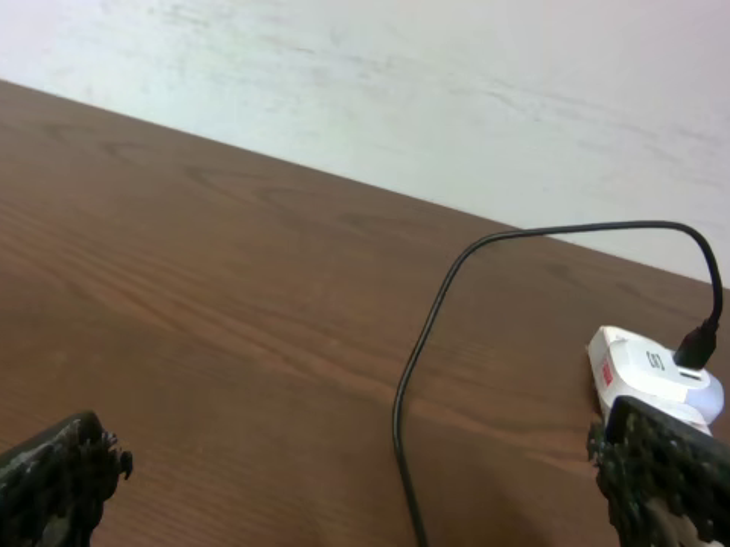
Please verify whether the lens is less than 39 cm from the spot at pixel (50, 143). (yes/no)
no
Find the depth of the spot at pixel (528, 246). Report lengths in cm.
~55.3 cm
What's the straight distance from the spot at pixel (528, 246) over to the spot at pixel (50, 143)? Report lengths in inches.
~22.0 in
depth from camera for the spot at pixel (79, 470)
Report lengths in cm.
~7.7 cm
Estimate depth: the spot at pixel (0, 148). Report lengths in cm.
~52.5 cm
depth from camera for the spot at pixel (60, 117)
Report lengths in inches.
~24.6 in
